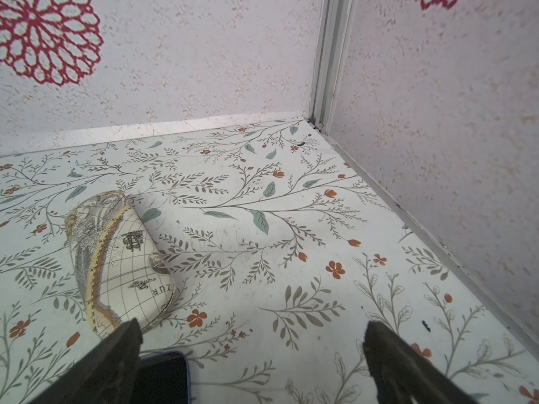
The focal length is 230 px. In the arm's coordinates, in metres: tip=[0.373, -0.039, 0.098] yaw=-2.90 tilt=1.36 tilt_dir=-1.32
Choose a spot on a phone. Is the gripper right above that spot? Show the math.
Phone: at (160, 392)
Where the gripper would land: (260, 401)
Error right in the picture ~ -0.065 m
Error up in the picture ~ 0.004 m
Picture right, in the arm's axes = (cos(yaw), sin(yaw)) = (cos(-2.90), sin(-2.90)) = (-0.971, -0.239)
Picture up, in the arm's axes = (-sin(yaw), cos(yaw)) = (0.239, -0.971)
Move = error right * picture right + error up * picture up = -0.065 * (-0.971, -0.239) + 0.004 * (0.239, -0.971) = (0.064, 0.012) m
Goal = tip + move = (0.373, -0.039) + (0.064, 0.012) = (0.437, -0.027) m
Length of the move = sqrt(0.064**2 + 0.012**2) = 0.065 m
Lined up (within 0.02 m)? 0.065 >= 0.02, so no
